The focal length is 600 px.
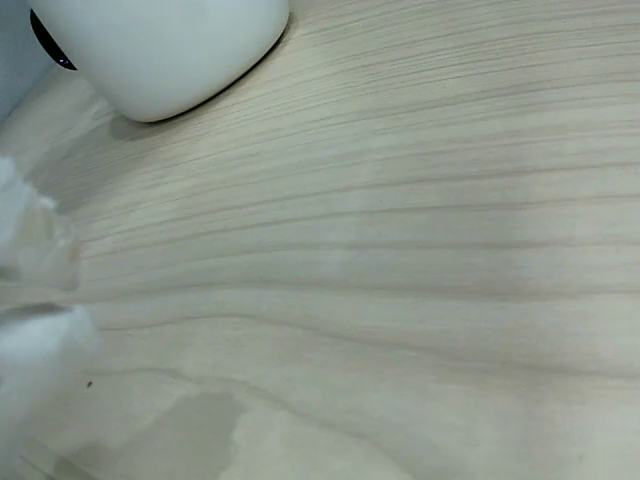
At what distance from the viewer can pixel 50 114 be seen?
1.107 ft

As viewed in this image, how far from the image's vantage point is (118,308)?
13.5 centimetres

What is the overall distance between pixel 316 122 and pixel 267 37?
0.202ft

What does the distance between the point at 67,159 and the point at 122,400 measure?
0.169m

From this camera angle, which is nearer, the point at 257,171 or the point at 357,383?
the point at 357,383

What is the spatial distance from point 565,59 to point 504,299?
6.6 centimetres

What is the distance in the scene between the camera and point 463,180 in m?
0.109

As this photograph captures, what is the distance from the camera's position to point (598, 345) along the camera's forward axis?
0.242 feet

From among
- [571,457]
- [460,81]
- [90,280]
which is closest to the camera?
[571,457]

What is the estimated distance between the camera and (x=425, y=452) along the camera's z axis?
0.076 m

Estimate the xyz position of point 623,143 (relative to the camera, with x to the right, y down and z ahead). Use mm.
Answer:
(50, -20, 95)

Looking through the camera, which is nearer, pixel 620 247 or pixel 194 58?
pixel 620 247

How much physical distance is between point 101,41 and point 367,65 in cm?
8.5

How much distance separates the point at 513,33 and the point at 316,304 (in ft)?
0.284

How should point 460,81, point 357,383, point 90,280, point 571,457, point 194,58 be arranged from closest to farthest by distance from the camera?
point 571,457, point 357,383, point 460,81, point 90,280, point 194,58

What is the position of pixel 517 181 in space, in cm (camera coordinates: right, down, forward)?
(3.0, -1.3, 10.2)

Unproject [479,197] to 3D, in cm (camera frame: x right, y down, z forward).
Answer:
(2.3, -1.0, 10.4)

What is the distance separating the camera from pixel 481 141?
0.114 meters

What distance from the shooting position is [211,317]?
11.6 centimetres

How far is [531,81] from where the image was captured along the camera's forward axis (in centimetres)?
11.9

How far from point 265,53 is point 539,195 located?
134 millimetres

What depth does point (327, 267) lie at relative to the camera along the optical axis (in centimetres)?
11.0

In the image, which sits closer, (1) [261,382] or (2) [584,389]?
(2) [584,389]
